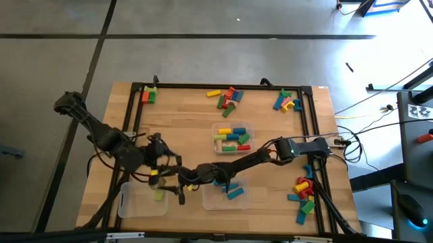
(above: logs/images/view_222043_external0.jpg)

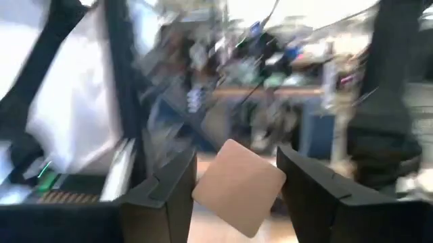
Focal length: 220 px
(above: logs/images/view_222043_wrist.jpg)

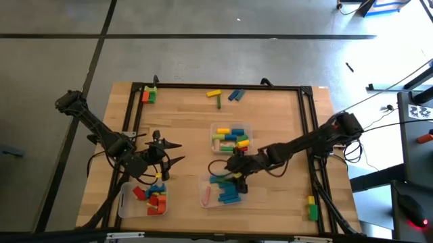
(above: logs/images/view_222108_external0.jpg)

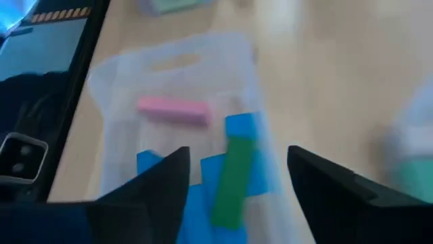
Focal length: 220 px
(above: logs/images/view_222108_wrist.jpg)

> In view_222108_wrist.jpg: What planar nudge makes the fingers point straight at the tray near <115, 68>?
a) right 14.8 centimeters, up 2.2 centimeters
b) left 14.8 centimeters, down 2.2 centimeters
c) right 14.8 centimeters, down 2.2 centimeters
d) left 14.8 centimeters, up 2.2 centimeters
d) left 14.8 centimeters, up 2.2 centimeters
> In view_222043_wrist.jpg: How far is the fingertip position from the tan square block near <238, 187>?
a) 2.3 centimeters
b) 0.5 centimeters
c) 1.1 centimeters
a) 2.3 centimeters
